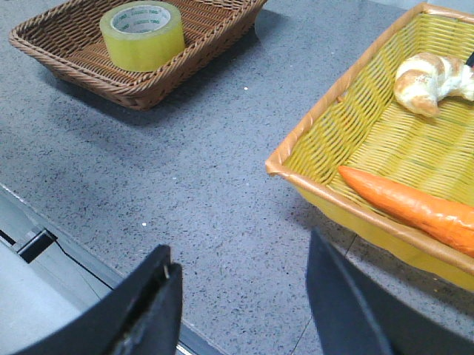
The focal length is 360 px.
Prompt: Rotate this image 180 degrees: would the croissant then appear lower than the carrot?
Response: Yes

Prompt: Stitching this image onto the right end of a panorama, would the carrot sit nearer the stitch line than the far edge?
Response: No

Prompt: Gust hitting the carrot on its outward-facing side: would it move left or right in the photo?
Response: Left

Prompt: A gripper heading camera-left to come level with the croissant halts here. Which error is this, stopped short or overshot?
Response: Overshot

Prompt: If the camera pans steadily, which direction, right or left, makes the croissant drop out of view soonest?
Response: Left

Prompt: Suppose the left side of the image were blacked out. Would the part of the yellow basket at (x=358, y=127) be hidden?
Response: No

